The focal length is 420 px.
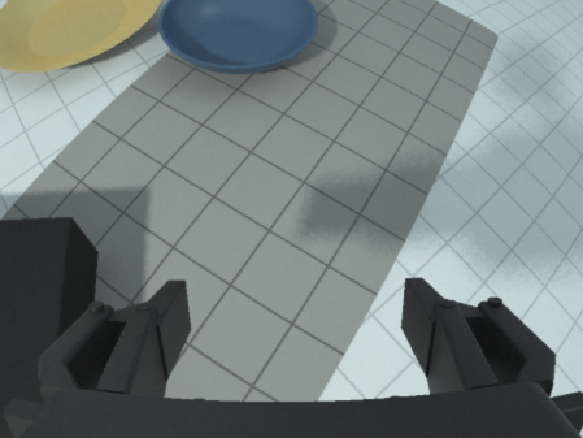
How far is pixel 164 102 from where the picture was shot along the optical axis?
0.299 meters

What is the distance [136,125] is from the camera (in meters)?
0.288

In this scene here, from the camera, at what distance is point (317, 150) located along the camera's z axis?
0.959 feet

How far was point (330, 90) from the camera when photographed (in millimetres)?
320

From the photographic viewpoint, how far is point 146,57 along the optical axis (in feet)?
1.055

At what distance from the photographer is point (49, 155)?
0.892 ft

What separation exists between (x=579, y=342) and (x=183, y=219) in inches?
11.32

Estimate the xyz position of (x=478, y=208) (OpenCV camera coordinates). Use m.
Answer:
(0.135, -0.008, 0.287)

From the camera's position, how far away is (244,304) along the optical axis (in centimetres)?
23.9

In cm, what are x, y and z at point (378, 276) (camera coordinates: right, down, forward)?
(5.3, 3.5, 25.5)

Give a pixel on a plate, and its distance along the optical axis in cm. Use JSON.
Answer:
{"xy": [73, 14], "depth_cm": 33.8}

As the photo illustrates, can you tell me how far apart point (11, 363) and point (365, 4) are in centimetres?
41.1

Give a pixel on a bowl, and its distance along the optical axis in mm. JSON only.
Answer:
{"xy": [238, 24], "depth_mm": 341}

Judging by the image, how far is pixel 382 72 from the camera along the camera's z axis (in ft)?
1.103
